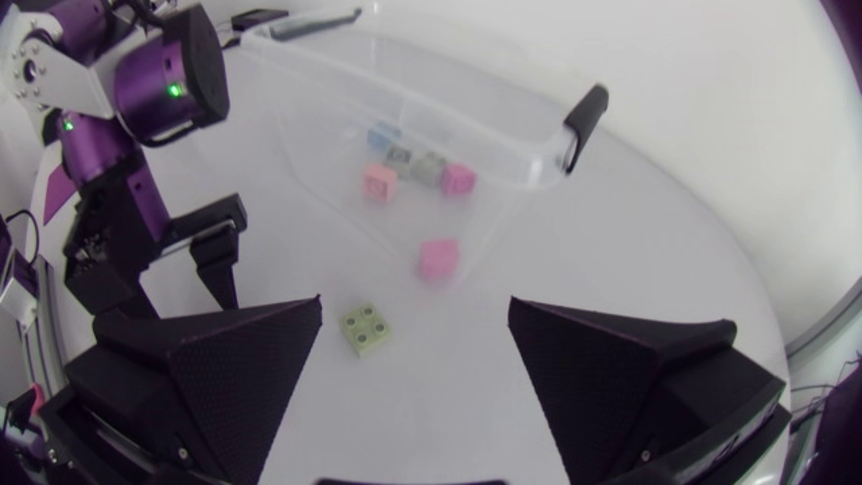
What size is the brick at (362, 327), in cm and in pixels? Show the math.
Real span ≈ 3.0 cm
Edge pixels: (347, 337), (380, 317)
Span in the image = √((380 − 347)² + (337 − 317)²) = 39 px
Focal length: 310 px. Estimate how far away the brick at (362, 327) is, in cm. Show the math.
Depth = focal length × real span / span in the image = 310 × 3.0 / 39 = 23.8 cm
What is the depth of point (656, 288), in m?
0.29
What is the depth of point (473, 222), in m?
0.19
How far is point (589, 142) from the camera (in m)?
0.48
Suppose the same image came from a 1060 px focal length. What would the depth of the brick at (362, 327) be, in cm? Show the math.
Depth = focal length × real span / span in the image = 1060 × 3.0 / 39 = 81.5 cm
